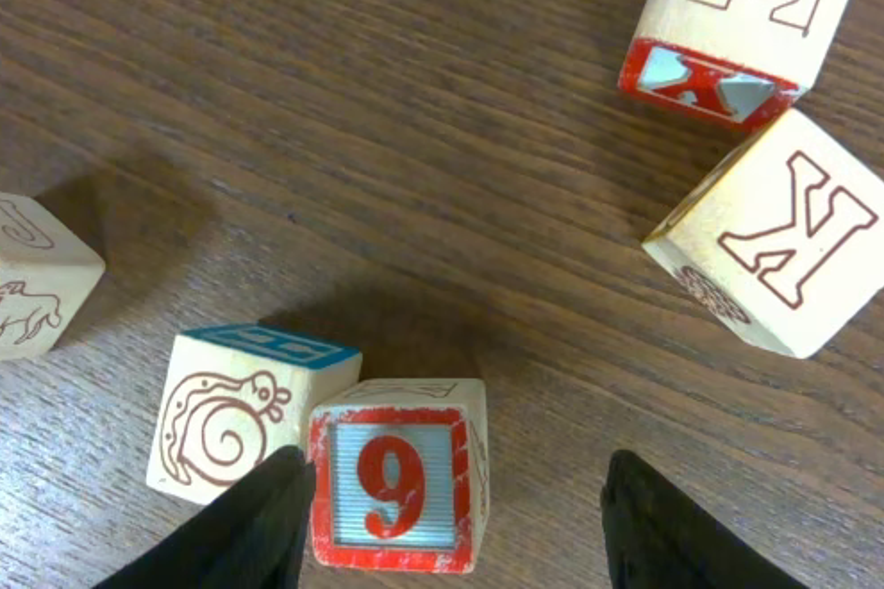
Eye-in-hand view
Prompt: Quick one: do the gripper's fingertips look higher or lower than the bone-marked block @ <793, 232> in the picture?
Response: In the picture, the gripper's fingertips appear lower than the bone-marked block @ <793, 232>.

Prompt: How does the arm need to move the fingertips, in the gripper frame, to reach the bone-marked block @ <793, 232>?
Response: To bring the fingertips to the bone-marked block @ <793, 232>, the gripper must move 55 mm right, 37 mm up and 16 mm forward.

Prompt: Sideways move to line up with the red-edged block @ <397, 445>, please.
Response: The TCP must translate sideways to align with the red-edged block @ <397, 445>, by 10 mm left.

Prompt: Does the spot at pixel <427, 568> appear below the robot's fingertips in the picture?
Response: Yes.

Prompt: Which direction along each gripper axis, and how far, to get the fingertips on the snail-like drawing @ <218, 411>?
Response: Getting the fingertips onto the snail-like drawing @ <218, 411> requires moving 43 mm left, 2 mm up and 14 mm forward.

